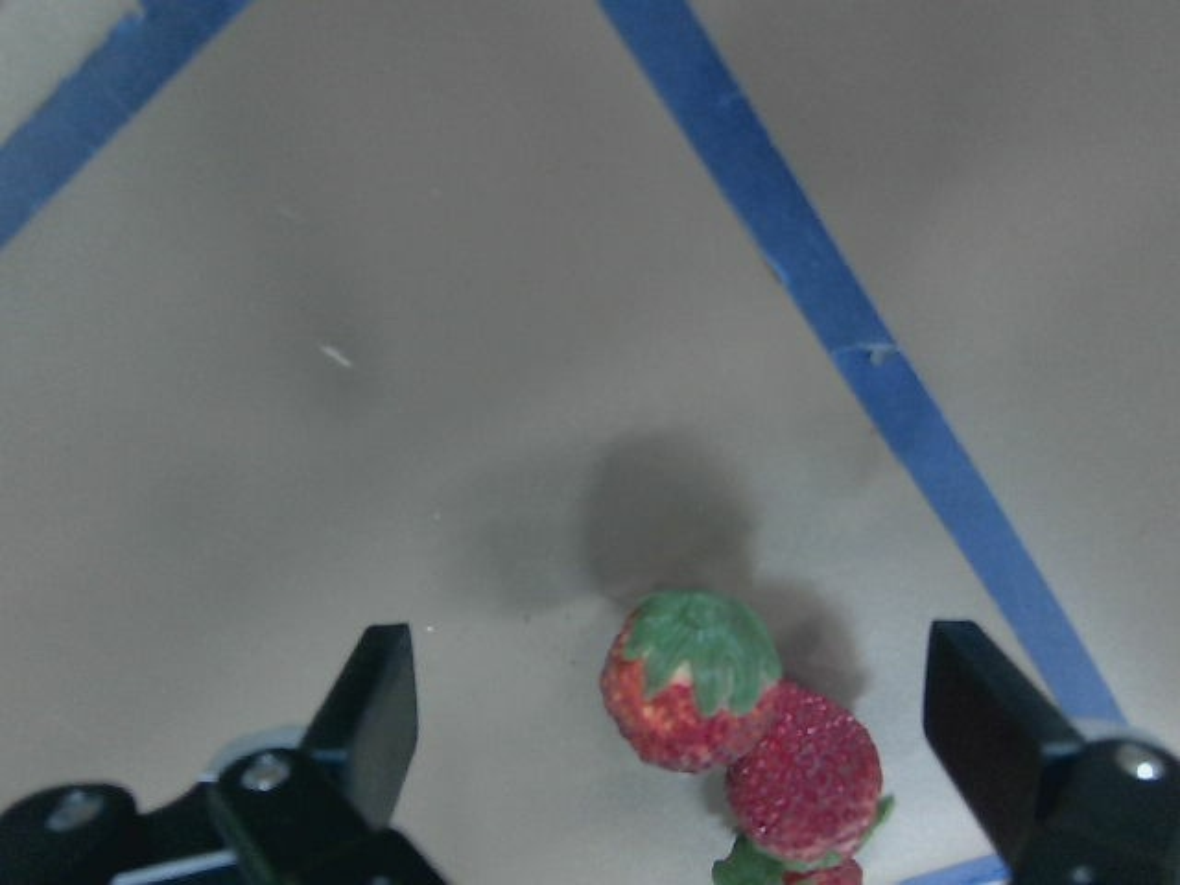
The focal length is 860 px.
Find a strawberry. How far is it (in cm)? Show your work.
Location: (690, 673)
Edges: (667, 768), (715, 594)
Apparent span = √((715 − 667)² + (768 − 594)²) = 180 px
True span ≈ 3.2 cm
Distance from the camera = focal length × true span / apparent span = 860 × 3.2 / 180 = 15.3 cm
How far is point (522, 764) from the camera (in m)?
0.199
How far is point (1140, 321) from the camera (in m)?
0.134
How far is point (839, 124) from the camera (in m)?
0.123
